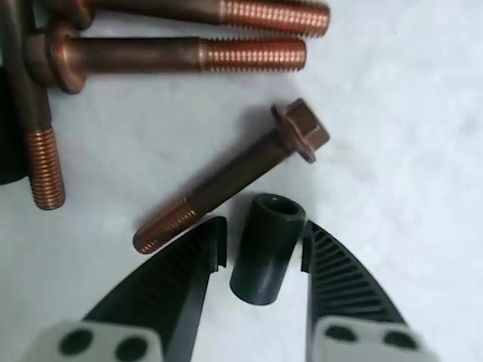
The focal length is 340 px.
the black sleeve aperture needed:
19 millimetres
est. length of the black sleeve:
41 millimetres
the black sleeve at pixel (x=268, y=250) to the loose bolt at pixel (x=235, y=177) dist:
28 millimetres
